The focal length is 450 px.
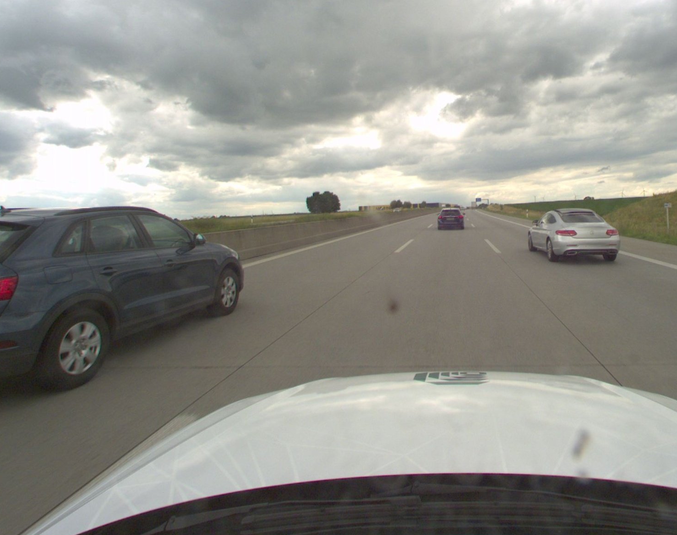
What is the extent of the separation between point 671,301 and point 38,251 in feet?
25.0

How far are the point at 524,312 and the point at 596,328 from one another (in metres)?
1.13

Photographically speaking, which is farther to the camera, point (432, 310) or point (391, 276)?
point (391, 276)

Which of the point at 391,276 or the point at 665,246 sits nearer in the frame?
the point at 391,276

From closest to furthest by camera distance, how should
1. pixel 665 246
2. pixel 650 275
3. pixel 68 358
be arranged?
pixel 68 358 → pixel 650 275 → pixel 665 246

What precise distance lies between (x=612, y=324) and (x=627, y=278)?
12.8 feet

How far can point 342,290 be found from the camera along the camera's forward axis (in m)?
8.60

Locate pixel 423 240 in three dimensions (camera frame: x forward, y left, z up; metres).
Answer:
(20.09, -3.91, 1.15)

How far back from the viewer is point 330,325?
6.08 meters

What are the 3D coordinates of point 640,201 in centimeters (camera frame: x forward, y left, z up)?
(5843, -4529, 917)

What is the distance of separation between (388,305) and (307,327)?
4.75 ft

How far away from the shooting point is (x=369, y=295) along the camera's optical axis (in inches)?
314

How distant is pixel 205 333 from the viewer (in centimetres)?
624

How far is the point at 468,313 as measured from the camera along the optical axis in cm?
620

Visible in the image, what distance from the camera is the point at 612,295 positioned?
6576 mm

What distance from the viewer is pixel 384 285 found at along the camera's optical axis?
8880 mm

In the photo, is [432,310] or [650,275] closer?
[432,310]

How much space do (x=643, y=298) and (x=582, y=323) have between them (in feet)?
6.62

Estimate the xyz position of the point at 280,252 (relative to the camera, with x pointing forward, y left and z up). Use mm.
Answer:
(16618, 1858, 548)

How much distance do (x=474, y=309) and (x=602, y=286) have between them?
303 centimetres

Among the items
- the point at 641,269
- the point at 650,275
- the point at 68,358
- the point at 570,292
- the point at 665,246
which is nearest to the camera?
the point at 68,358

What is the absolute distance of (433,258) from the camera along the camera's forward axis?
12929 mm

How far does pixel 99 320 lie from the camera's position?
15.9ft
